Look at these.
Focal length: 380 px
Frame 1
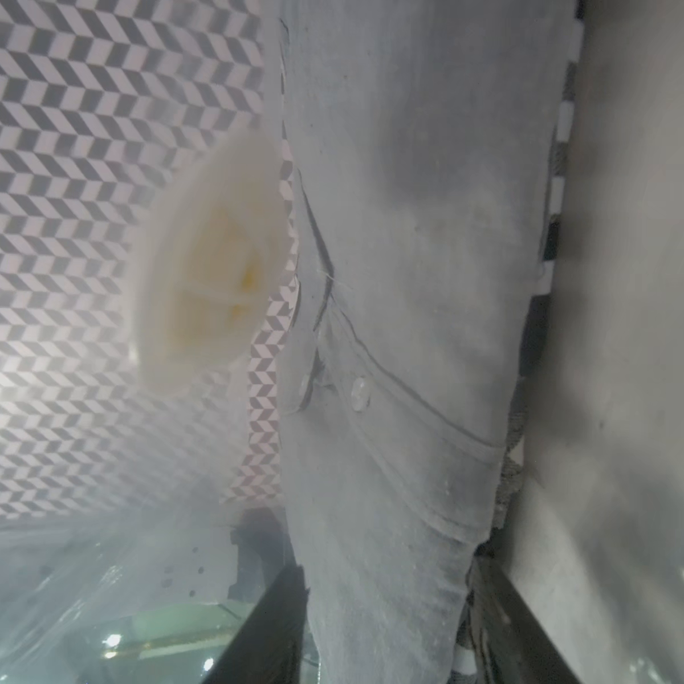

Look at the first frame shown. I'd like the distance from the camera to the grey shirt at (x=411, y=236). 10.3 centimetres
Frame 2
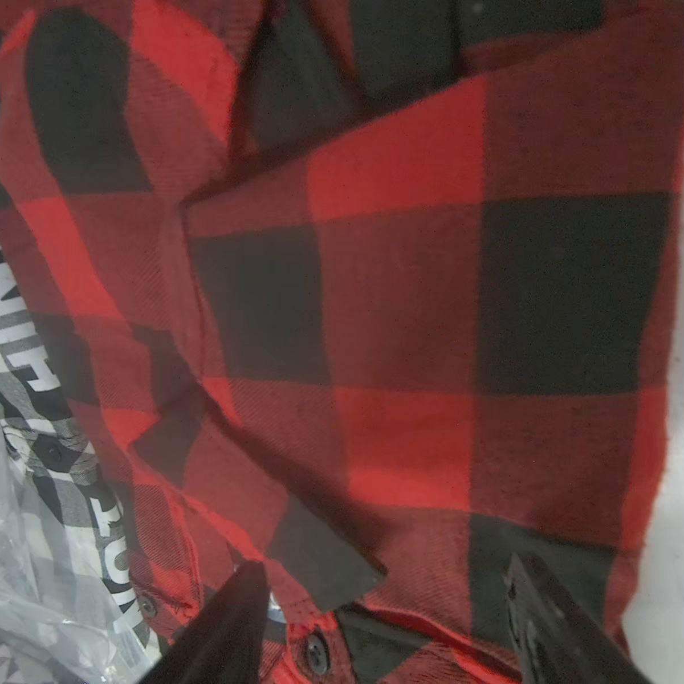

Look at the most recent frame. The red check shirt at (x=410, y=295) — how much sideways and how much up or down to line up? right by 1.3 centimetres; up by 5.4 centimetres
